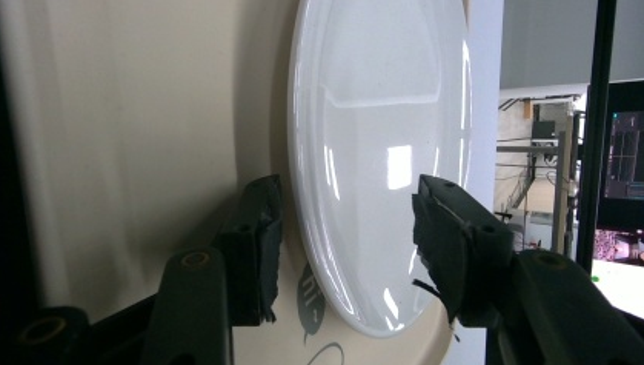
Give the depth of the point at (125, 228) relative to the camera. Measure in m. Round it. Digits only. 0.08
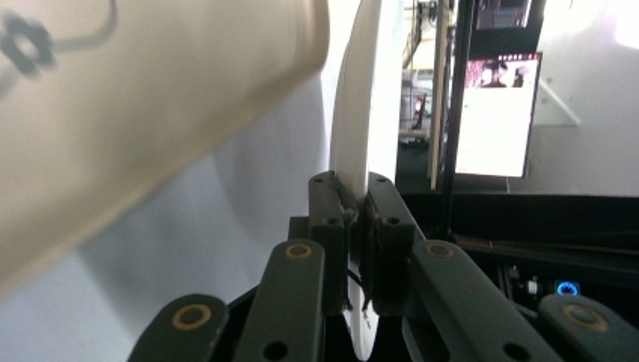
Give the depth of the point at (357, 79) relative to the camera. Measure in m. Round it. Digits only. 0.09
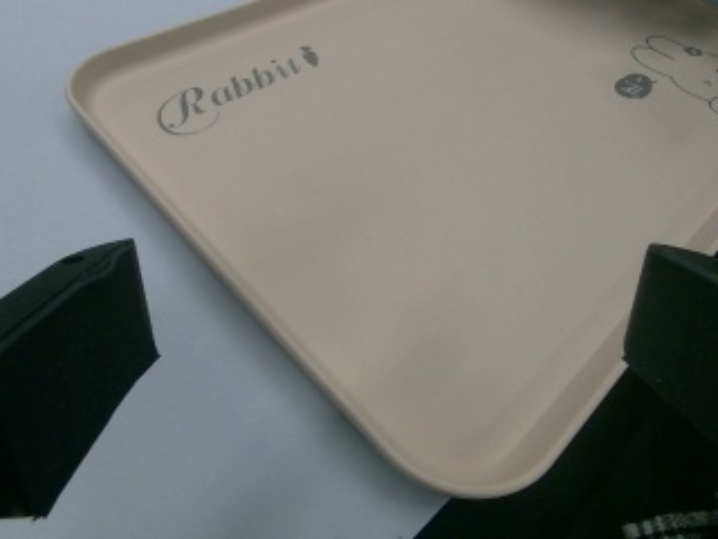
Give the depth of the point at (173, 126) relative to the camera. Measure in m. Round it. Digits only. 0.24
